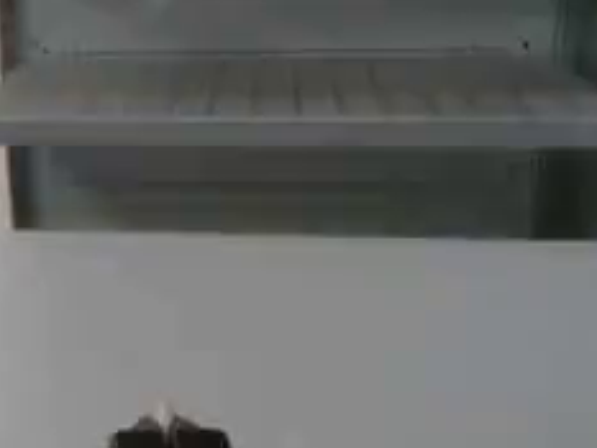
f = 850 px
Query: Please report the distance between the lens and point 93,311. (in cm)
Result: Maybe 47.2cm.
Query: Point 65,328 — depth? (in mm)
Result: That's 451mm.
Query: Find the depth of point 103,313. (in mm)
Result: 469mm, roughly.
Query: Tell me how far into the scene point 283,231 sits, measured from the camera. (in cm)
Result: 149.4cm, roughly.
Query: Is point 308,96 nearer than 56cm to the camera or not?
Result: Nope.
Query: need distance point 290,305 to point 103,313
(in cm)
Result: It's about 10.6cm.
